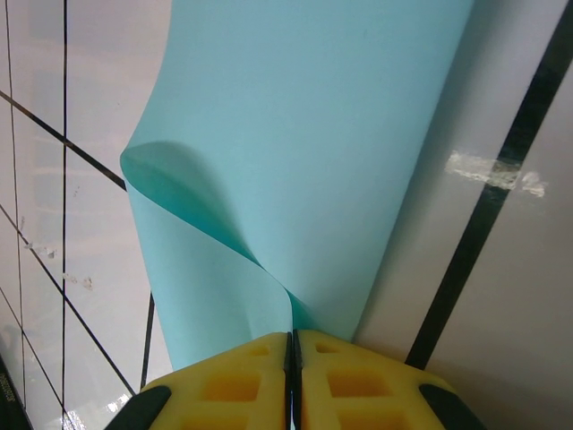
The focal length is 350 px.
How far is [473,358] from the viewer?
67 mm

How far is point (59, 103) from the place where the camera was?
187 millimetres

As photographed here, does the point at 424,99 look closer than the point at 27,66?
Yes

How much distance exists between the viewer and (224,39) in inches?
3.90

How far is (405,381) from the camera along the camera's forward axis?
6.3 cm

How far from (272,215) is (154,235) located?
0.163ft

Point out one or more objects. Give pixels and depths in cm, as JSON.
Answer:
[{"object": "paper", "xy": [313, 134], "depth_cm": 8.3}]

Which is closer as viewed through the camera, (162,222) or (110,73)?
(162,222)

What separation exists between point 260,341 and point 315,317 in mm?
16

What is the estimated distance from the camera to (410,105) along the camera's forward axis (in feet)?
0.223

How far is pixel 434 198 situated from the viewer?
6.7 cm

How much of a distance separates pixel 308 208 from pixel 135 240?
9.4cm

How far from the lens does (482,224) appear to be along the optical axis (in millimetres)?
63

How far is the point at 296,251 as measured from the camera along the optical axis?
0.091 metres

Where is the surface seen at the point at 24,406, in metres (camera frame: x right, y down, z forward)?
(-0.264, 0.189, 0.355)

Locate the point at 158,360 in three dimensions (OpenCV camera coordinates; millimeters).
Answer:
(-55, 61, 151)

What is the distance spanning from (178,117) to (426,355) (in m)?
0.099

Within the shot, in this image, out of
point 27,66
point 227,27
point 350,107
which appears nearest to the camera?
point 350,107
